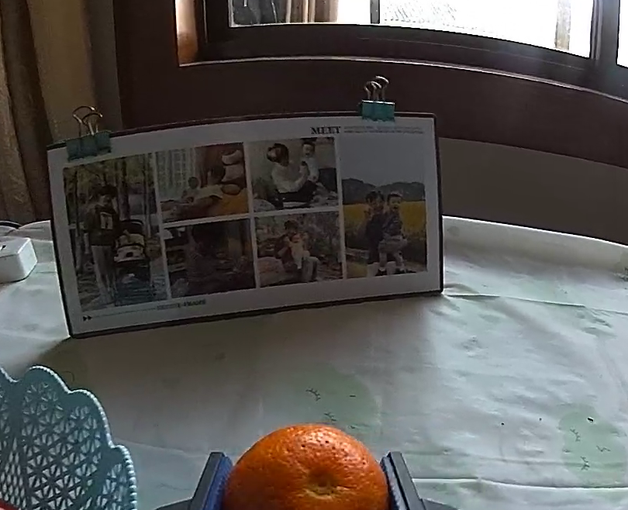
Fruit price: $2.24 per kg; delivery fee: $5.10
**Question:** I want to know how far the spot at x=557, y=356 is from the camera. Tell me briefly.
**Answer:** It's 30.3 centimeters away.

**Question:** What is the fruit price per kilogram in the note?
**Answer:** The fruit price is $2.24 per kg.

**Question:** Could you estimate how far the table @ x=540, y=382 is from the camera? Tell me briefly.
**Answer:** Close to 27.9 centimeters.

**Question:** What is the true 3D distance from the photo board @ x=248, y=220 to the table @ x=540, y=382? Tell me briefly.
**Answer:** About 22.9 centimeters.

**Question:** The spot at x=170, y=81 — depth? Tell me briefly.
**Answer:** It's about 73.5 centimeters away.

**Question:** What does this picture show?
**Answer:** A gripper holds an orange fruit over a table with a pale cloth, with a board of photos standing near a window and part of a light blue basket at the left.

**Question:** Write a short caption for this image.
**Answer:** A citrus fruit in a gripper in front of a display of family-style photos.

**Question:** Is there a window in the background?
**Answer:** Yes, part of a window is visible at the top.

